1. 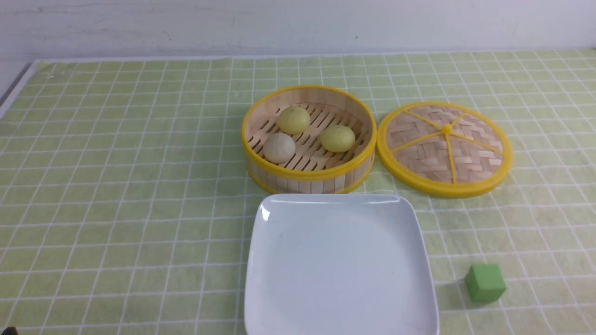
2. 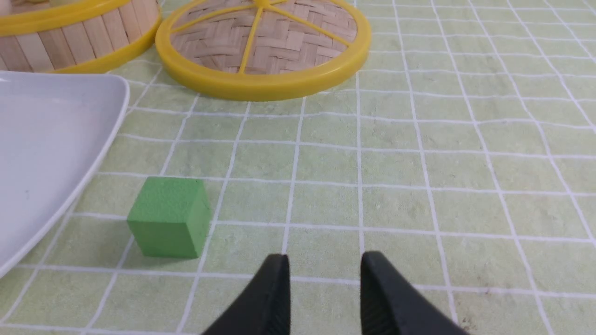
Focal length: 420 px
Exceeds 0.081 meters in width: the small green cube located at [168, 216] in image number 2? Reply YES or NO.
NO.
